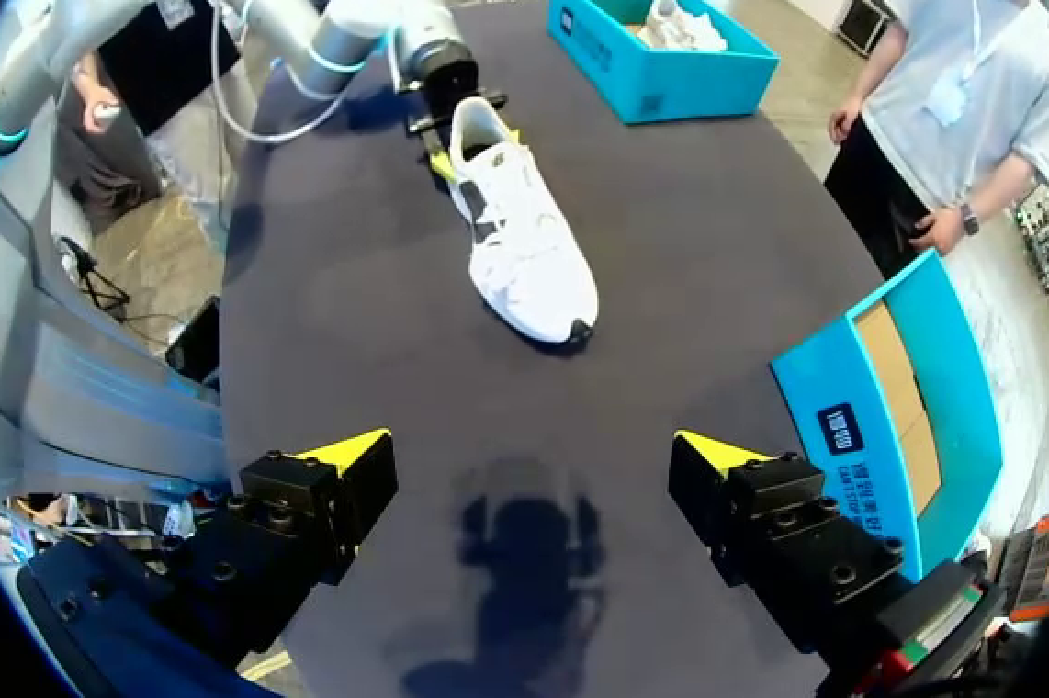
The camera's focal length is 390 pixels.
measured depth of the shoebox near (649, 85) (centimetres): 49
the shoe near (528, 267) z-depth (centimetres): 36
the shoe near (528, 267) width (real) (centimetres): 9
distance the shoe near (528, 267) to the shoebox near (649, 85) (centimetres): 36
